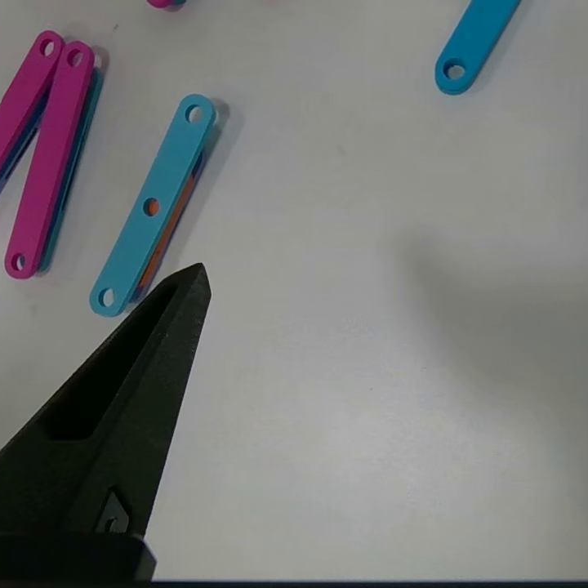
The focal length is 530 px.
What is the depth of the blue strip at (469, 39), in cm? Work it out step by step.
Real size ≈ 1.9 cm
Edge pixels: (454, 30), (490, 51)
Size in pixels = √((490 - 454)² + (51 - 30)²) = 42 px
Distance from the camera = focal length × real size / size in pixels = 530 × 1.9 / 42 = 24.0 cm
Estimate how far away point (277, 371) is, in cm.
25.0
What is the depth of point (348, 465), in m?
0.24
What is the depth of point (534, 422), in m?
0.22
